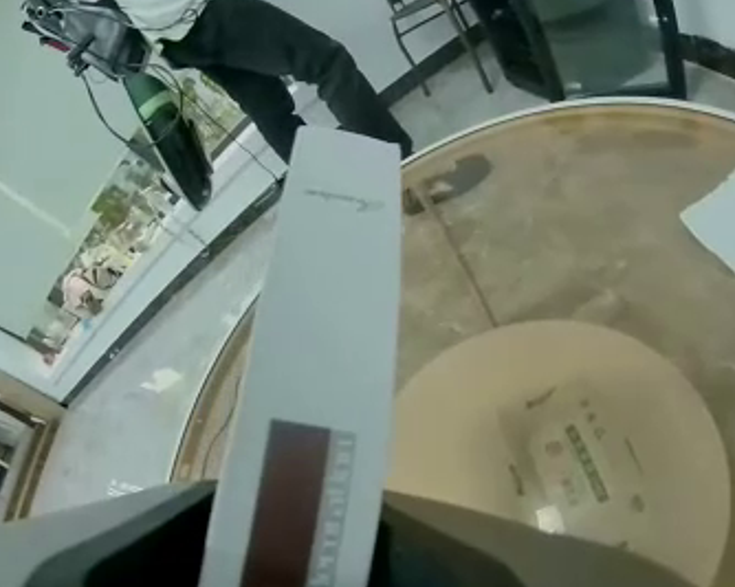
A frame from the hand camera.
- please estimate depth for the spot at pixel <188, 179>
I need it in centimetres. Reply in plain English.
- The spot at pixel <188, 179> sits 77 cm from the camera.
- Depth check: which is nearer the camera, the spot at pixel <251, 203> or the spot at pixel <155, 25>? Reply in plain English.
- Between the spot at pixel <251, 203> and the spot at pixel <155, 25>, the one more in the foreground is the spot at pixel <155, 25>.
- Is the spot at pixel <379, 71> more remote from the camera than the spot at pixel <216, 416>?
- yes
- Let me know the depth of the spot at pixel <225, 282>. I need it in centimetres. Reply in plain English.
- Along the camera's viewing axis, the spot at pixel <225, 282> is 165 cm out.
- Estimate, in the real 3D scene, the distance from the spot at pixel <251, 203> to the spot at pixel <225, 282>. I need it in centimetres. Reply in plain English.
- The spot at pixel <251, 203> and the spot at pixel <225, 282> are 49 cm apart.
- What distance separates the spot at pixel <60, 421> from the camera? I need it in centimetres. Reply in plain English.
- Along the camera's viewing axis, the spot at pixel <60, 421> is 244 cm out.
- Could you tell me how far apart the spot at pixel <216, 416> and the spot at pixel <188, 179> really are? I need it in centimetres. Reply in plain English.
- The segment joining the spot at pixel <216, 416> and the spot at pixel <188, 179> has a length of 70 cm.
